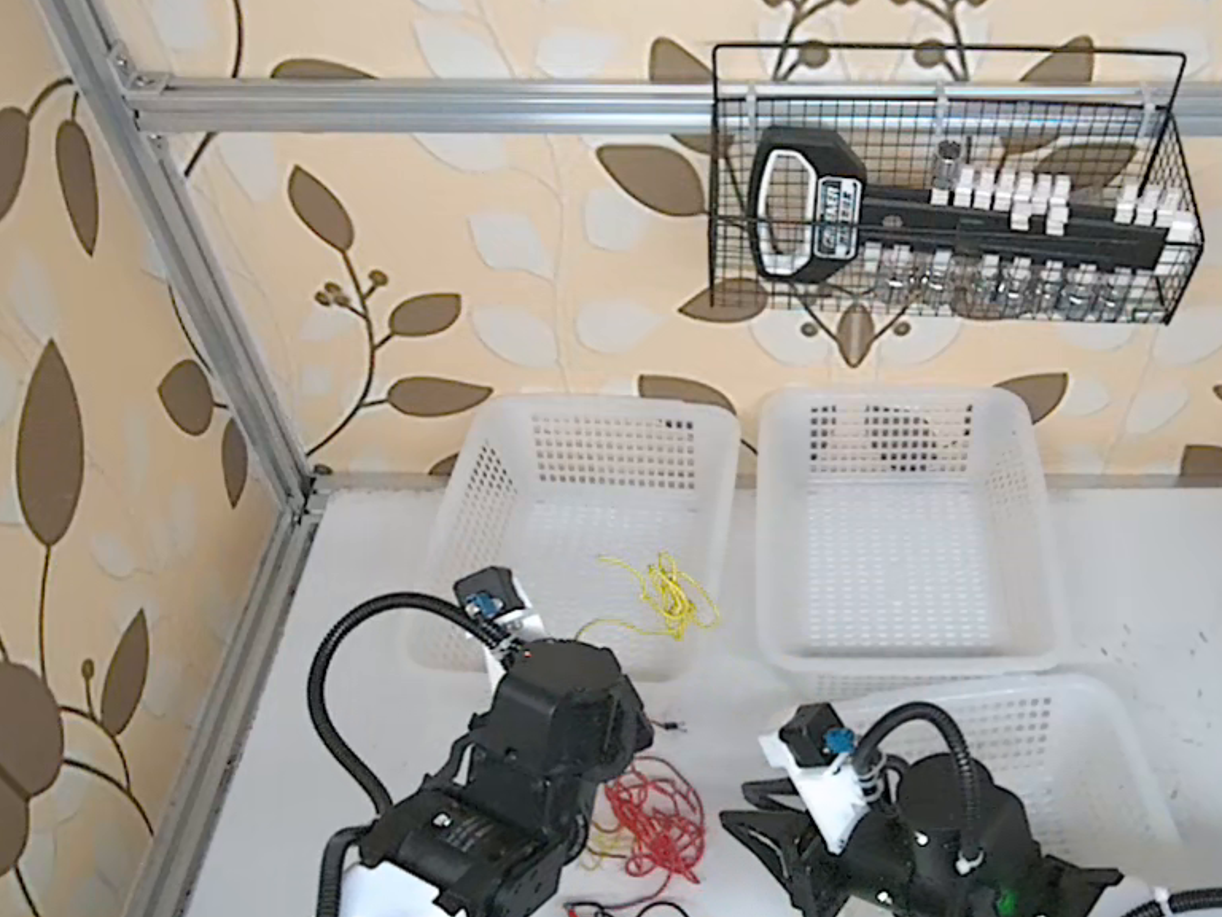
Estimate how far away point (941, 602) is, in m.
1.130
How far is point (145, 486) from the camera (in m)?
0.990
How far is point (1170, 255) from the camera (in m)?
0.849
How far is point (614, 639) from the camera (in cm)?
109.9
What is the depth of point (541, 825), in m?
0.605
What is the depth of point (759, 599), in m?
0.997
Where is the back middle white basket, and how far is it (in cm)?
(902, 535), 118.4 cm
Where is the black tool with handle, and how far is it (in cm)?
(815, 215), 85.6 cm
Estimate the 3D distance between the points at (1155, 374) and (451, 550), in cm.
69.7
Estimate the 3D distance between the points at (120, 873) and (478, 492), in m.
0.444
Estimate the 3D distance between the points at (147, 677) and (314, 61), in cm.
52.9
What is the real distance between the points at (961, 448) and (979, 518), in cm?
7.6
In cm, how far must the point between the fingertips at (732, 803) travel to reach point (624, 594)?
16.6
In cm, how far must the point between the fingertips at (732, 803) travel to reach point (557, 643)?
23.5
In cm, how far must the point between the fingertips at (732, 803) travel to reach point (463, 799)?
23.9
